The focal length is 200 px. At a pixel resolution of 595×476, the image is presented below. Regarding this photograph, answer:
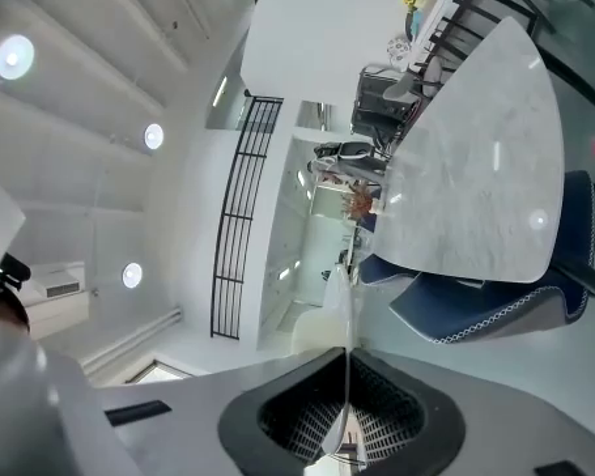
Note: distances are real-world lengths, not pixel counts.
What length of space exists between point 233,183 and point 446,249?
16.093ft

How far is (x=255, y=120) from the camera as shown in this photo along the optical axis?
4739 mm

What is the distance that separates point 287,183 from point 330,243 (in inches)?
130.00

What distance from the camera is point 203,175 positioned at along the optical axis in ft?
15.850

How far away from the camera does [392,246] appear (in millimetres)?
812

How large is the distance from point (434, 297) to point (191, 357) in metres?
5.083

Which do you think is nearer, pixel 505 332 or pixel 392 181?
pixel 505 332

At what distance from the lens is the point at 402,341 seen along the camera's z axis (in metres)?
1.889

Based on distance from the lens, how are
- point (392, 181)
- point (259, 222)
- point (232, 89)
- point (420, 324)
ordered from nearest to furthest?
point (420, 324) < point (392, 181) < point (259, 222) < point (232, 89)

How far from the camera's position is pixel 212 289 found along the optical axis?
469.0cm

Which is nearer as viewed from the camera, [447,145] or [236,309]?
[447,145]

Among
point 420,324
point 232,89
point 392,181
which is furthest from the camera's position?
point 232,89

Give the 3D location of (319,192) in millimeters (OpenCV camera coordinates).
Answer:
(804, -1714, 7418)

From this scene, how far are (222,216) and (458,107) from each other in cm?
483.3

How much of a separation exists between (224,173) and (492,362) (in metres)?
5.489

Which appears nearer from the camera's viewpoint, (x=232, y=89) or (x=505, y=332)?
(x=505, y=332)

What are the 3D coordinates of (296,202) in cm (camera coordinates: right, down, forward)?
(-5.1, -102.6, 569.7)

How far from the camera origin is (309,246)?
24.151ft

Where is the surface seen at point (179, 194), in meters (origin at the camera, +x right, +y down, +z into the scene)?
(-2.996, -1.107, 4.874)

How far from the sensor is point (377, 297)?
3.306 m

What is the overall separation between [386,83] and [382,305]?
3.684 m

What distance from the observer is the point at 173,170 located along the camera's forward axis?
16.050 feet

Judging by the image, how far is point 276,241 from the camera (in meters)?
4.831
